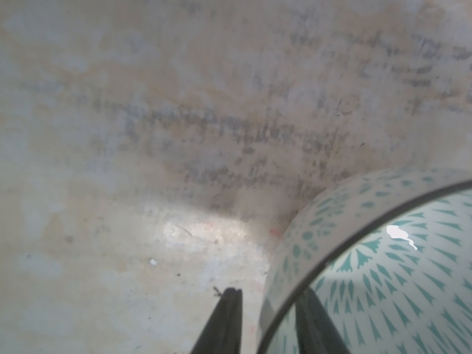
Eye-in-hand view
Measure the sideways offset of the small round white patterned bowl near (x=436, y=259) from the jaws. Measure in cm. The lateral move that lines the hand up with the small round white patterned bowl near (x=436, y=259) is 8.5 cm right.
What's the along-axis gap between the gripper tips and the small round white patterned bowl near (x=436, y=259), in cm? The forward offset of the small round white patterned bowl near (x=436, y=259) from the gripper's fingertips along the tool axis is 2.0 cm.
